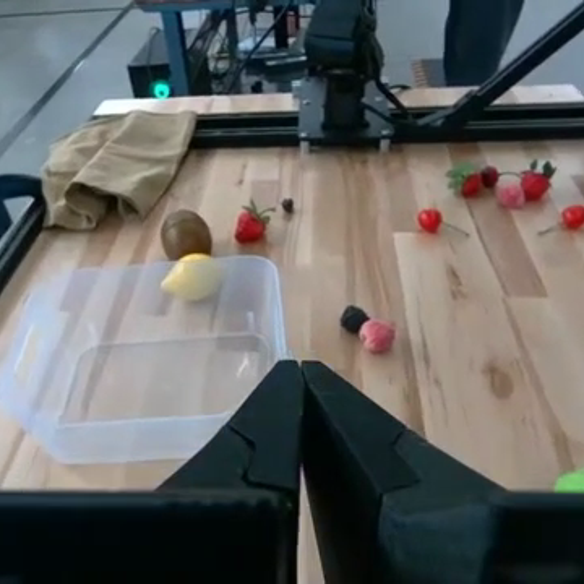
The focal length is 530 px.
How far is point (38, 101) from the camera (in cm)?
315.4
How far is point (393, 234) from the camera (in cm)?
56.8
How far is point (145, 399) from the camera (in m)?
0.425
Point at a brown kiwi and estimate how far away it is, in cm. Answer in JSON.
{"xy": [185, 236], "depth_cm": 53.5}
